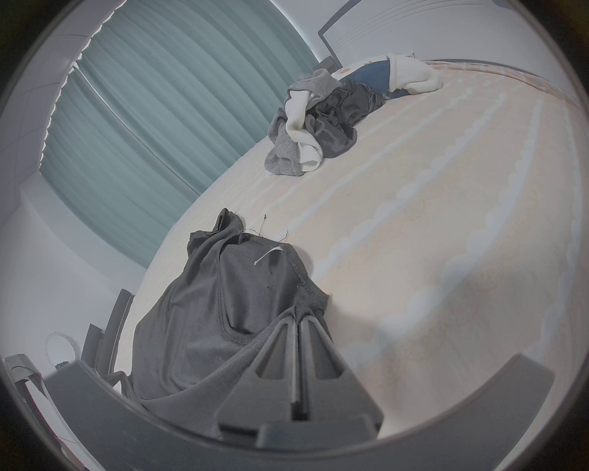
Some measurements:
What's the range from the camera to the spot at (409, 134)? 16.8cm.
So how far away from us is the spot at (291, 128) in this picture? 23.6cm.
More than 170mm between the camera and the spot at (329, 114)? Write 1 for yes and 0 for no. 1
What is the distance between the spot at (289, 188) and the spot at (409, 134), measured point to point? 20.5cm.
